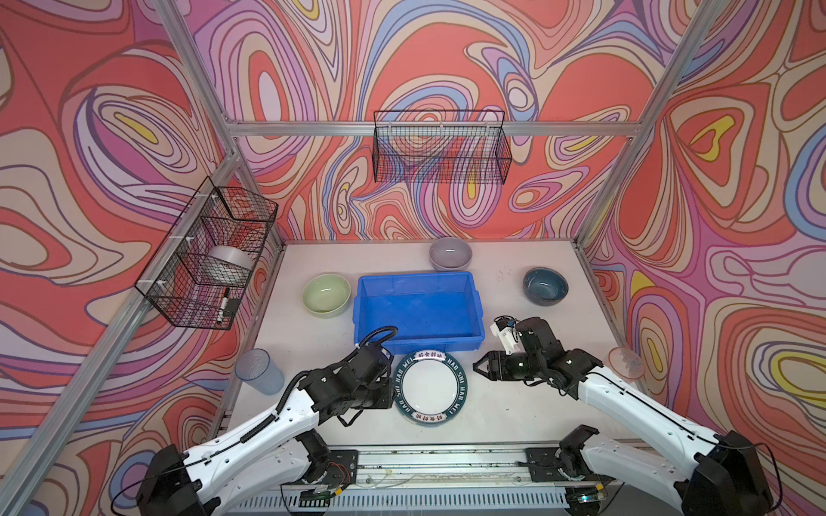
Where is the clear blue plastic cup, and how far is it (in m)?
(267, 376), 0.756 m
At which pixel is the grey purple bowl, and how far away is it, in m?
(450, 253), 1.157 m
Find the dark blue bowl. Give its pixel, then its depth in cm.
(544, 287), 109.0 cm
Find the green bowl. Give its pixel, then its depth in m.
(324, 295), 1.053 m
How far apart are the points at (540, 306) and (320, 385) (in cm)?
76.3
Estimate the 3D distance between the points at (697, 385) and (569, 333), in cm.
31.3
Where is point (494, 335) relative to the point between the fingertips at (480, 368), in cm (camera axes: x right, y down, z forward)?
2.7, -9.0, -3.2
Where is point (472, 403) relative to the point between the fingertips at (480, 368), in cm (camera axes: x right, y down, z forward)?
-1.4, 10.8, 3.9
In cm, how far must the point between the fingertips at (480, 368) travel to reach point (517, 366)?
13.2
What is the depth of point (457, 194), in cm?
113.5
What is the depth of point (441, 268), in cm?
108.2
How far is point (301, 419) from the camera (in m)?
0.500
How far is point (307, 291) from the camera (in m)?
1.011
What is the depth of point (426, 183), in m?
1.113
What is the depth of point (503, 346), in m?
0.740
